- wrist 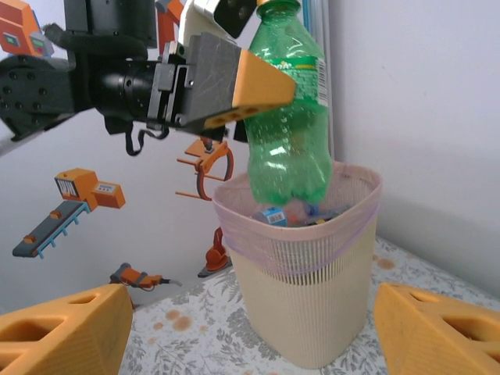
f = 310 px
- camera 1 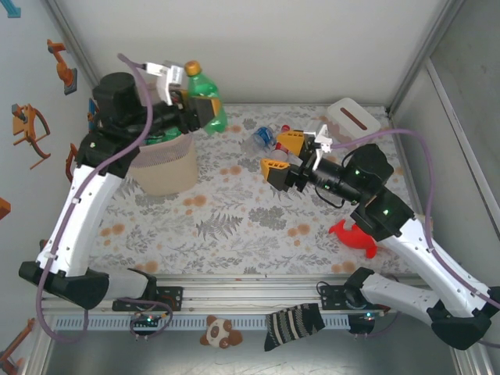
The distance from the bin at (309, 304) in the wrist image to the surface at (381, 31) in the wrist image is 64 cm.
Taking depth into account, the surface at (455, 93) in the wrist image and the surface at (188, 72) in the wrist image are 62 cm apart.
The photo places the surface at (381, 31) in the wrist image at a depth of 72 cm.
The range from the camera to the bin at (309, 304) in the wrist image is 46 cm.
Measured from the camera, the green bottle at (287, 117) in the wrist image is 21 cm away.
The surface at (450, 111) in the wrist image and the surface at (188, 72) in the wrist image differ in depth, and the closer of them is the surface at (188, 72) in the wrist image.
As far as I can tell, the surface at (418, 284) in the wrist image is 67 cm from the camera.
